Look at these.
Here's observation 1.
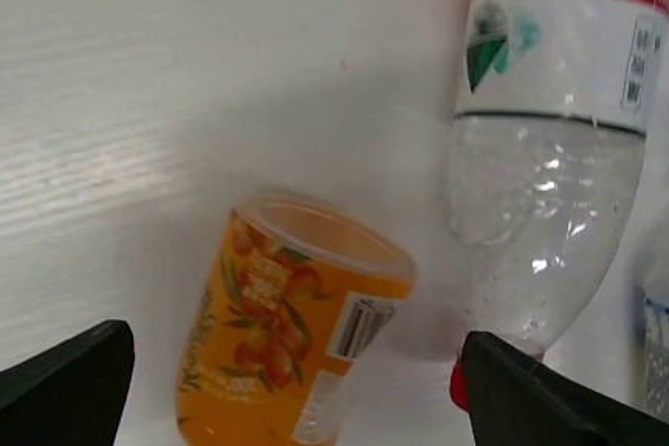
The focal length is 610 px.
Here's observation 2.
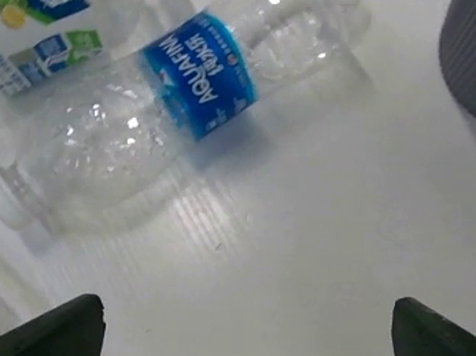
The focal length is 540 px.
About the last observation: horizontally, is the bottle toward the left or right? Left
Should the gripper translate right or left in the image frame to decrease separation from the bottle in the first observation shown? Right
